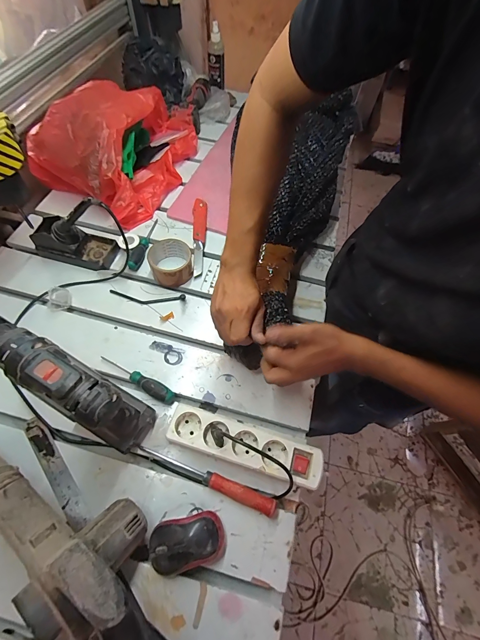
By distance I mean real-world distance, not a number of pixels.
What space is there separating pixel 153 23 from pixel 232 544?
124.5cm

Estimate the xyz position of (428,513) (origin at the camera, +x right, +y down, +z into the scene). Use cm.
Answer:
(71.5, 73.5, 111.6)

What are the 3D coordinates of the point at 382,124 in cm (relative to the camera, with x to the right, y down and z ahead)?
(93.9, -128.8, 194.2)

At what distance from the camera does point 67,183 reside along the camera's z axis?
69.9 cm

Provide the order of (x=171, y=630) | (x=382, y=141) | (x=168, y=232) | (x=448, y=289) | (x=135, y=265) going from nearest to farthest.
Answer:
(x=448, y=289), (x=171, y=630), (x=135, y=265), (x=168, y=232), (x=382, y=141)

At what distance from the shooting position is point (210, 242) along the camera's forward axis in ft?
2.165

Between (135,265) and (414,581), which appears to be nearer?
(135,265)

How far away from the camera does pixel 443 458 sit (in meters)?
1.202

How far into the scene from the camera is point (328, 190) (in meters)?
0.668

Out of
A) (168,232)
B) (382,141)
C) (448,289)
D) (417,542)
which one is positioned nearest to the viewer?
(448,289)

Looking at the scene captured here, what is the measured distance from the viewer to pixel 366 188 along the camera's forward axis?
2.026 m

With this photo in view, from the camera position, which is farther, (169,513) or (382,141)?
(382,141)

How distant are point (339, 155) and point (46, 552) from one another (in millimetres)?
873

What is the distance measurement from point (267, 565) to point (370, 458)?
97.9 cm

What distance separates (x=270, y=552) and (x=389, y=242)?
430 mm

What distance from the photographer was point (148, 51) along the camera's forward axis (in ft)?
2.524

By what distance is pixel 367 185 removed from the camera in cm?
204.3

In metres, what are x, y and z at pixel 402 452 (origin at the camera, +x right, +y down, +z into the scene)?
(0.673, 0.548, 1.220)

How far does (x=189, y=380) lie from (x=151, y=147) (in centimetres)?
61.2

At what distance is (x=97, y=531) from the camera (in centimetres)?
34.5

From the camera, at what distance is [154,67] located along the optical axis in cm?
78.8

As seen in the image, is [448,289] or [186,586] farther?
[186,586]

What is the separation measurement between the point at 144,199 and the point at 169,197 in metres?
0.067
